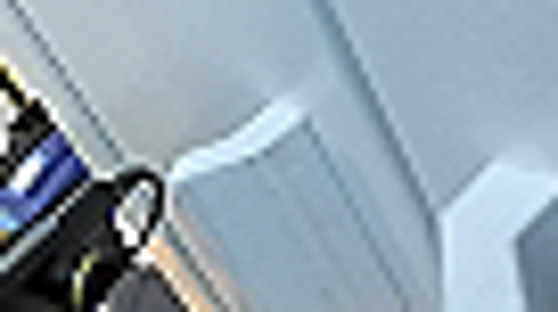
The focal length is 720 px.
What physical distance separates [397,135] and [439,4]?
0.120ft

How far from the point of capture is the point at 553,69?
0.09 meters

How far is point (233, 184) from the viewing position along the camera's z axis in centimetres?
15.2

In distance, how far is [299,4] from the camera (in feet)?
0.41

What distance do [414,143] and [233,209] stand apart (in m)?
0.05

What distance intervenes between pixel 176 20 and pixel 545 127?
0.382ft

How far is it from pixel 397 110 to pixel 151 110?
16.9 centimetres

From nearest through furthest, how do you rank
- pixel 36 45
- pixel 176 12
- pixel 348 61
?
pixel 348 61 < pixel 176 12 < pixel 36 45

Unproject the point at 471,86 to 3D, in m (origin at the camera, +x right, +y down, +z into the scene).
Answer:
(0.028, -0.010, 0.102)

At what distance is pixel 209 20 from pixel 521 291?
0.10 meters

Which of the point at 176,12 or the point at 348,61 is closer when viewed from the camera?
the point at 348,61

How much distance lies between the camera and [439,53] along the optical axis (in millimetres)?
103

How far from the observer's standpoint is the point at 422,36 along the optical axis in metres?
0.10

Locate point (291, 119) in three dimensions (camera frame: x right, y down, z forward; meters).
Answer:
(0.003, -0.008, 0.149)

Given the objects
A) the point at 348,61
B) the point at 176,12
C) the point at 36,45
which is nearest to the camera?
the point at 348,61

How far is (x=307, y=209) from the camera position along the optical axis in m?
0.15

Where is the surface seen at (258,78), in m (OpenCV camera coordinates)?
(-0.005, -0.018, 0.165)

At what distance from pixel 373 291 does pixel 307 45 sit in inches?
2.46

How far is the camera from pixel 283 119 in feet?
0.49

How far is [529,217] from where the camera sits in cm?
9.7

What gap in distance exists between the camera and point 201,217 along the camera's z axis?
15.8 cm
